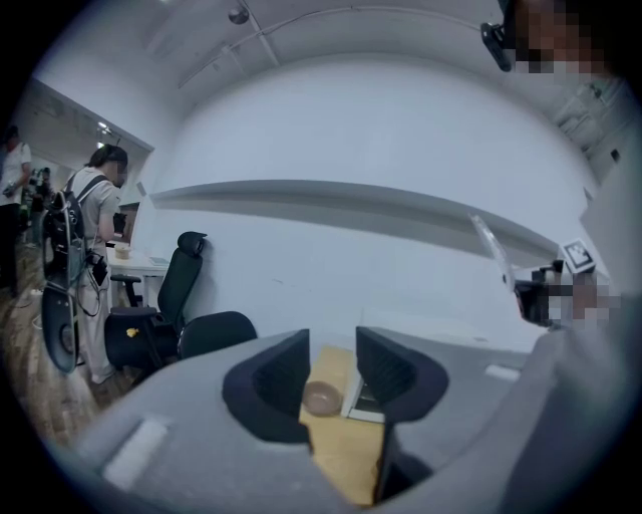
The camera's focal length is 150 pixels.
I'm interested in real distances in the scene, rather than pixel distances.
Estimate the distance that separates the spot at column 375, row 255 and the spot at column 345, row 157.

distance from the spot at column 375, row 255 to the spot at column 345, row 157 is roughly 49 cm

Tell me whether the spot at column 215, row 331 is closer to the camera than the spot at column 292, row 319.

yes

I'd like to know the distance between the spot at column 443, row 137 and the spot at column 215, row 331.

The estimated distance from the spot at column 215, row 331 to the spot at column 443, row 137 is 147 cm.

